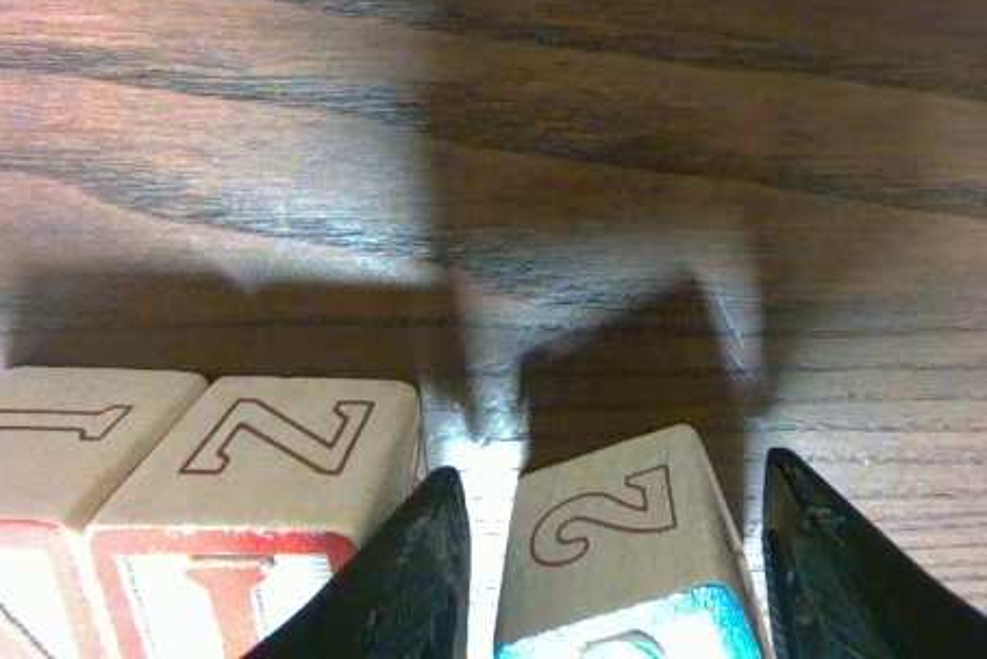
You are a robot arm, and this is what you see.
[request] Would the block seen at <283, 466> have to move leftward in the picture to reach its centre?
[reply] no
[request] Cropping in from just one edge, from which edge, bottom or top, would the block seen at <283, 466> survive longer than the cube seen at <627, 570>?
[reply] bottom
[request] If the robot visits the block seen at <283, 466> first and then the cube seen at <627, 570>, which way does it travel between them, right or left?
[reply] right
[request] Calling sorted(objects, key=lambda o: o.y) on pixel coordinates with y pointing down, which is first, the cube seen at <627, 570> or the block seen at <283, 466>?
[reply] the block
